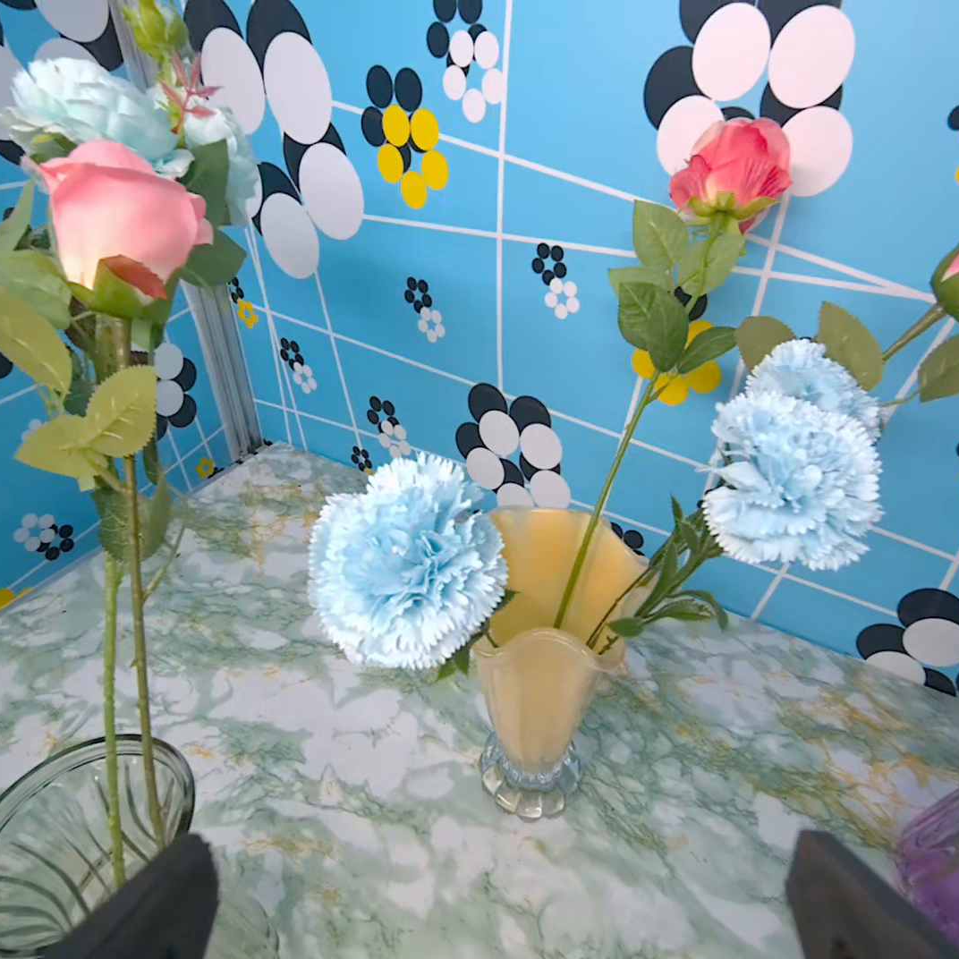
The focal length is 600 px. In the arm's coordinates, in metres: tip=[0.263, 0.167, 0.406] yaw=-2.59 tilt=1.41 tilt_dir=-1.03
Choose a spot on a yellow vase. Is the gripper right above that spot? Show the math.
Yellow vase: pixel (538, 668)
Spot straight below the gripper: below the picture
Error right in the picture ≈ 0.040 m
Error up in the picture ≈ 0.209 m
Picture right, in the arm's axes = (cos(yaw), sin(yaw)) = (cos(-2.59), sin(-2.59)) = (-0.852, -0.524)
Picture up, in the arm's axes = (-sin(yaw), cos(yaw)) = (0.524, -0.852)
Move = error right × picture right + error up × picture up = 0.040 × (-0.852, -0.524) + 0.209 × (0.524, -0.852) = (0.075, -0.199) m
Goal = tip + move = (0.263, 0.167) + (0.075, -0.199) = (0.338, -0.032) m
Distance to move = √(0.075² + (-0.199)²) = 0.213 m
Lined up (within 0.02 m)? 0.213 ≥ 0.02, so no
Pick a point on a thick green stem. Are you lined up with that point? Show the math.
Thick green stem: pixel (581, 564)
Spot straight below the gripper: below the picture
Error right in the picture ≈ 0.078 m
Error up in the picture ≈ 0.302 m
Picture right, in the arm's axes = (cos(yaw), sin(yaw)) = (cos(-2.59), sin(-2.59)) = (-0.852, -0.524)
Picture up, in the arm's axes = (-sin(yaw), cos(yaw)) = (0.524, -0.852)
Move = error right × picture right + error up × picture up = 0.078 × (-0.852, -0.524) + 0.302 × (0.524, -0.852) = (0.092, -0.298) m
Goal = tip + move = (0.263, 0.167) + (0.092, -0.298) = (0.355, -0.131) m
Distance to move = √(0.092² + (-0.298)²) = 0.312 m
Lined up (within 0.02 m)? 0.312 ≥ 0.02, so no
